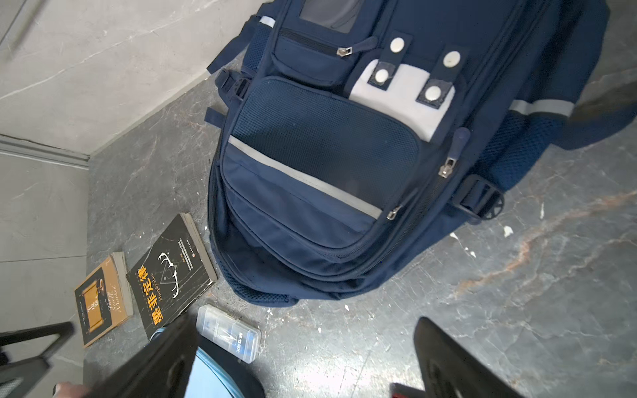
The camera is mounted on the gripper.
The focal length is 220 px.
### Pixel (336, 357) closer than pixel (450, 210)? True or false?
False

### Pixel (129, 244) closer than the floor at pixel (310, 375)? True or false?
False

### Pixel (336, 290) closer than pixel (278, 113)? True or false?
True

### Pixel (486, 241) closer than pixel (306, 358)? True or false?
True

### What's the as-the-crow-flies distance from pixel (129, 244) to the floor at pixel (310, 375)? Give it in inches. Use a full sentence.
The real-world distance between pixel (129, 244) and the floor at pixel (310, 375) is approximately 19.7 inches.

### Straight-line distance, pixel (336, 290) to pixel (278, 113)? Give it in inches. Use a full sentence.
Going straight from pixel (336, 290) to pixel (278, 113) covers 8.0 inches.

